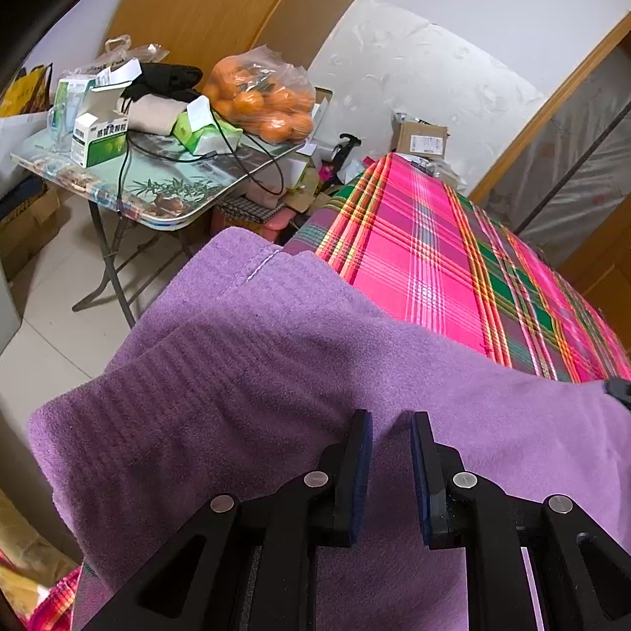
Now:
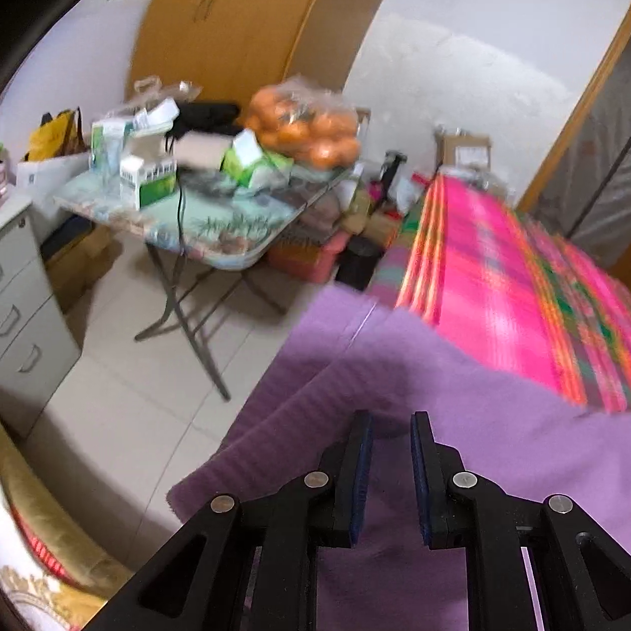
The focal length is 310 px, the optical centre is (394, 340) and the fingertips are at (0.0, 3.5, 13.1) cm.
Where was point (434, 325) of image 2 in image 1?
[351, 282]
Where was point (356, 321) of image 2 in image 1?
[255, 262]
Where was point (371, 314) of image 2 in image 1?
[273, 257]
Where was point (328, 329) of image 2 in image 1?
[223, 267]
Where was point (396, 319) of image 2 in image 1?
[300, 262]
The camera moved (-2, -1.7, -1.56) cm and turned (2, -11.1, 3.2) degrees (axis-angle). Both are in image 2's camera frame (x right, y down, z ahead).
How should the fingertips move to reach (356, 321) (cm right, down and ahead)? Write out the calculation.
Same point in image 1: (255, 262)
Lens distortion: too large to triangulate
Depth ≈ 14.3 cm
Right of the camera = (x - centre x) · depth / focal length = (356 - 394) · 14.3 / 310 = -1.8 cm
Down from the camera = (y - centre y) · depth / focal length = (321 - 340) · 14.3 / 310 = -0.9 cm
Offset = (right, down, depth) - fingertips = (-1.8, -0.9, 14.3) - (0.0, 3.5, 13.1) = (-1.8, -4.4, 1.2) cm
Would closing now pinch that exact spot? no
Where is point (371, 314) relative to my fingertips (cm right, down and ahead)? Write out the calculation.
Same point in image 1: (273, 257)
Lens distortion: too large to triangulate
Depth ≈ 14.8 cm
Right of the camera = (x - centre x) · depth / focal length = (371 - 394) · 14.8 / 310 = -1.1 cm
Down from the camera = (y - centre y) · depth / focal length = (314 - 340) · 14.8 / 310 = -1.2 cm
Offset = (right, down, depth) - fingertips = (-1.1, -1.2, 14.8) - (0.0, 3.5, 13.1) = (-1.1, -4.7, 1.7) cm
Would closing now pinch that exact spot? no
